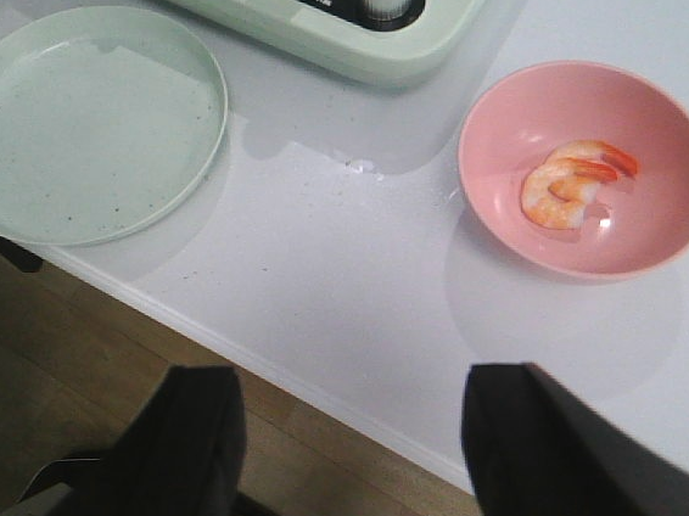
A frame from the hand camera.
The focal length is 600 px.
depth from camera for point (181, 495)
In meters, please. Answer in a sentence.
Looking through the camera, point (181, 495) is about 0.079 m away.
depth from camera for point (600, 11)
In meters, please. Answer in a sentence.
Looking through the camera, point (600, 11) is about 0.443 m away.
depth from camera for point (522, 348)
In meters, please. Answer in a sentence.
Looking through the camera, point (522, 348) is about 0.348 m away.
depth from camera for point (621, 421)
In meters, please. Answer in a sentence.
Looking through the camera, point (621, 421) is about 0.331 m away.
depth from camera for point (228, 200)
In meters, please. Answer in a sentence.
Looking through the camera, point (228, 200) is about 0.386 m away.
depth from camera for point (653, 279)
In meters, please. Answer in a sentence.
Looking through the camera, point (653, 279) is about 0.361 m away.
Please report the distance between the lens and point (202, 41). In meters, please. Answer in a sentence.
As far as I can tell, point (202, 41) is 0.435 m from the camera.
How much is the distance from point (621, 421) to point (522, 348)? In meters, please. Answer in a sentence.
In the real scene, point (621, 421) and point (522, 348) are separated by 0.062 m, point to point.
